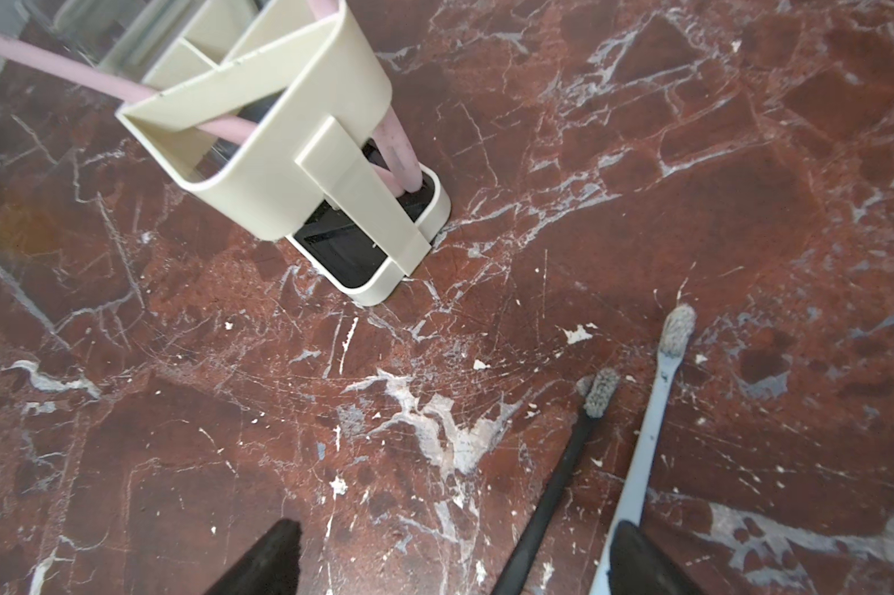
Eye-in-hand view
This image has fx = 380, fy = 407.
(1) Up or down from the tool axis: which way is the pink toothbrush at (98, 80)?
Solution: up
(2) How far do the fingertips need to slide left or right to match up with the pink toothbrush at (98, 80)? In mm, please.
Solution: left by 128 mm
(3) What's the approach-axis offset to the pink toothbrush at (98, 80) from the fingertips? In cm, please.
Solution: 9.6 cm
